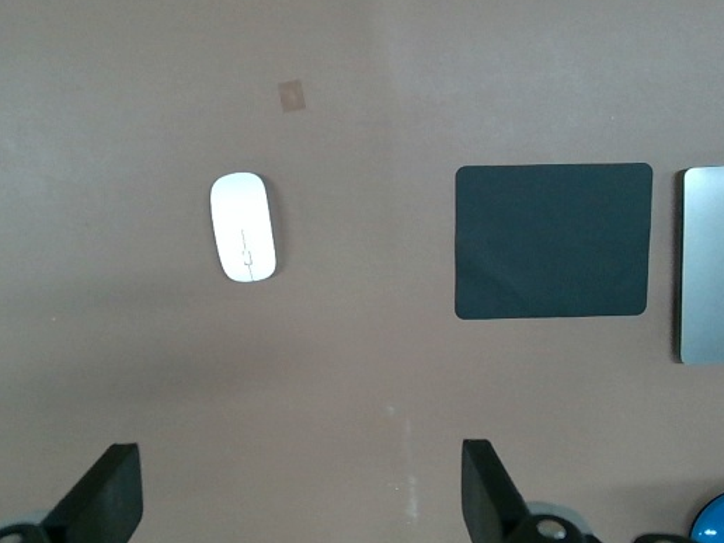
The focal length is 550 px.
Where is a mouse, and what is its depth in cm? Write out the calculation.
Location: (244, 226)
Edges: (234, 173), (250, 281)
Apparent size = √((250 − 234)² + (281 − 173)²) = 109 px
Real size ≈ 11.3 cm
Depth = focal length × real size ÷ apparent size = 550 × 11.3 ÷ 109 = 57.0 cm
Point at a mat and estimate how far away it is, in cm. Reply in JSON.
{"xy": [554, 242], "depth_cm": 57.2}
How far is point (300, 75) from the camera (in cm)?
55.0
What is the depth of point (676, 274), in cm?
57.9
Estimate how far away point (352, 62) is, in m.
0.549
